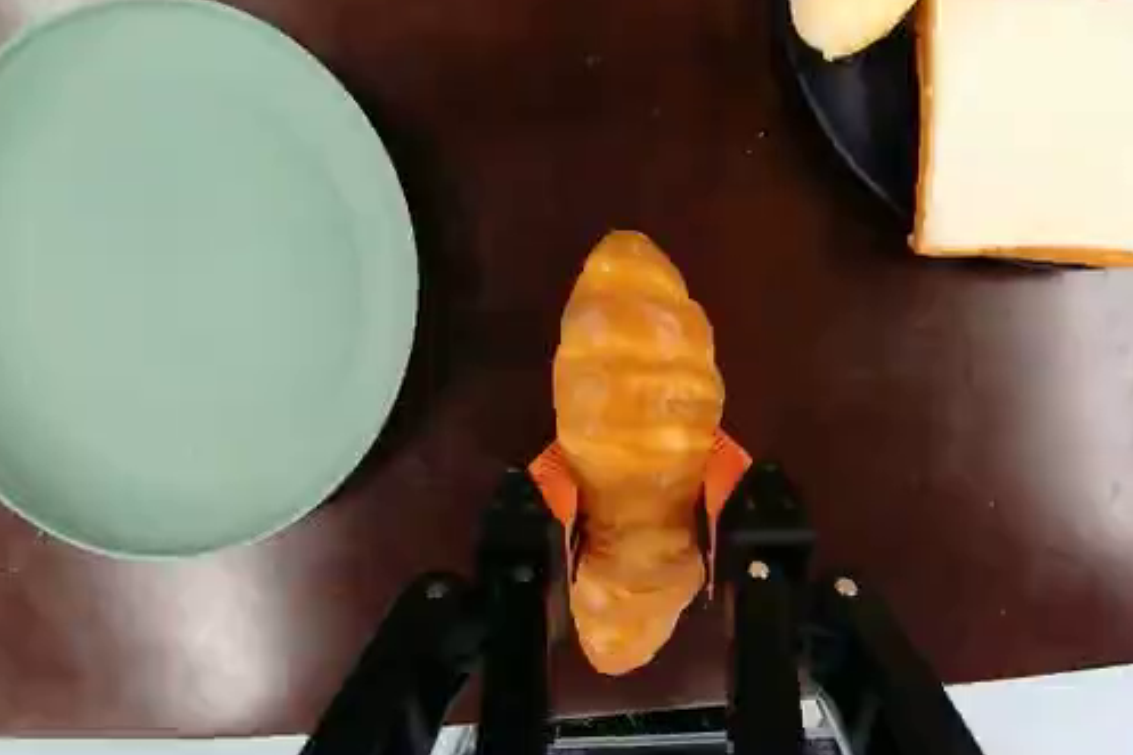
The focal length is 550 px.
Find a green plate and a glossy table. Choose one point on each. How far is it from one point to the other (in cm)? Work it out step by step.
Green plate: at (162, 279), depth ≈ 25.6 cm
Glossy table: at (550, 78), depth ≈ 25.0 cm
Offset in the image plane ≈ 20.6 cm
Depth offset = 25.6 − 25.0 = 0.6 cm
Straight-line distance = √(offset in the image plane² + depth offset²) = √(20.6² + 0.6²) = 20.6 cm
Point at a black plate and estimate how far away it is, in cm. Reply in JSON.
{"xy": [867, 142], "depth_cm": 23.8}
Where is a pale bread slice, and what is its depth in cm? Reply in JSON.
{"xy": [1077, 119], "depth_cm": 20.6}
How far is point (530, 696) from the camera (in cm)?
10.0
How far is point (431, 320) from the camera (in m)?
0.26
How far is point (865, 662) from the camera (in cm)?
10.7
